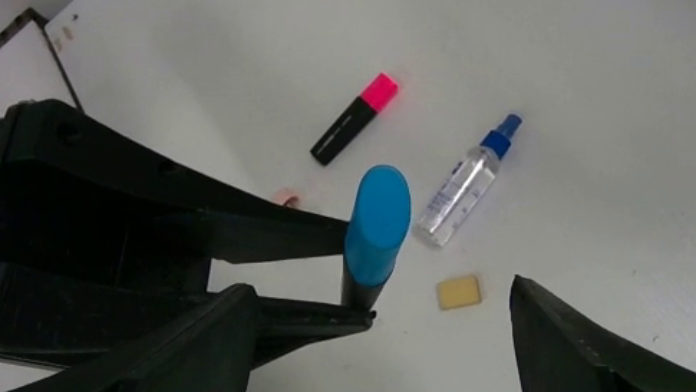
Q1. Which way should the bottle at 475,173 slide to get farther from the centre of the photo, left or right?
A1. right

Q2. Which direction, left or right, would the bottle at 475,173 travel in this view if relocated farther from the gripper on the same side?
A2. right

